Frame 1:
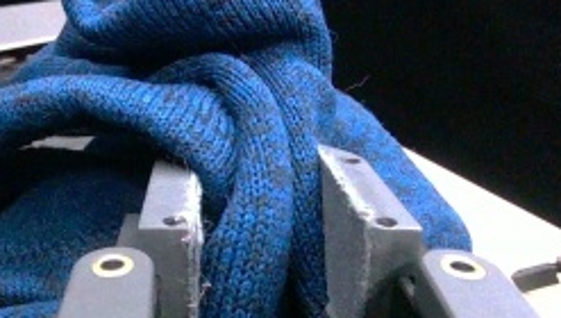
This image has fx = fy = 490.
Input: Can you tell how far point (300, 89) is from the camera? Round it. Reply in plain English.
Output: The depth is 10 cm.
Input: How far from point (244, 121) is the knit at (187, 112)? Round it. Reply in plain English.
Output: Straight line: 1 cm.
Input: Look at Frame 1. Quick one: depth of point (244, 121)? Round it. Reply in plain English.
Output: The camera is 9 cm from point (244, 121).
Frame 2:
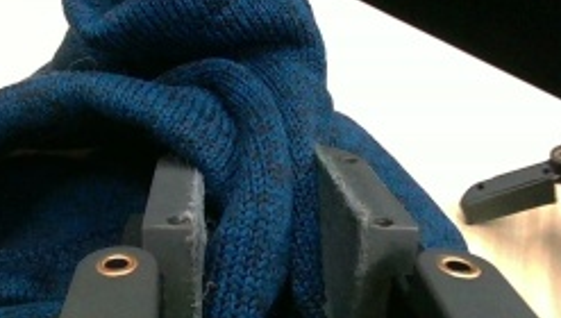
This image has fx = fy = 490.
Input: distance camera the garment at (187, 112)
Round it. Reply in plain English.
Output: About 10 cm.
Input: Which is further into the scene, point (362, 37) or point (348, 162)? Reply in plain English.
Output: That would be point (362, 37).
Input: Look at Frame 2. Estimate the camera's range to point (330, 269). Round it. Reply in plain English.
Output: The depth is 9 cm.
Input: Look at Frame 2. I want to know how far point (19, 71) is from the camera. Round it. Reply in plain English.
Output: The camera is 22 cm from point (19, 71).
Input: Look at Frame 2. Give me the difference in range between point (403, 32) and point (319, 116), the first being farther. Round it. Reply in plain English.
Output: By about 23 cm.
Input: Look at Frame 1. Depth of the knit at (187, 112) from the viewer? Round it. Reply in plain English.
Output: 9 cm or so.
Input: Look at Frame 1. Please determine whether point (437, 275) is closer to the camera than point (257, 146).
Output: yep
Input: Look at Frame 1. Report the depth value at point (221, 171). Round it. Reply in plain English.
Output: 9 cm from the camera.
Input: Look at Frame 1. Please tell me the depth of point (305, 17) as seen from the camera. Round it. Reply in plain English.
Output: The depth is 10 cm.
